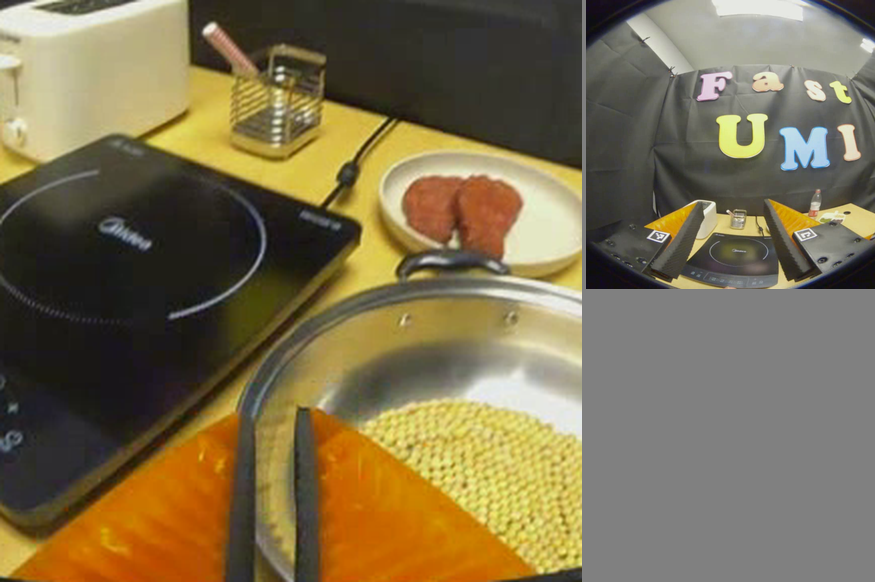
Input: How far from the camera would you say the black induction cooktop at pixel (83, 283) is? A rough figure will do. Tell me briefly.
Output: Roughly 38 cm from the viewpoint.
Input: Now find how far the black induction cooktop at pixel (83, 283) is from the white toaster at pixel (87, 61). A rough figure will do. Tell me briefly.
Output: 27 cm or so.
Input: What's the depth to the white toaster at pixel (87, 61)? A rough figure will do. Tell me briefly.
Output: Its depth is about 52 cm.
Input: How much distance separates the camera from point (148, 212)? A rough figure will do. Tell me briefly.
Output: About 45 cm.
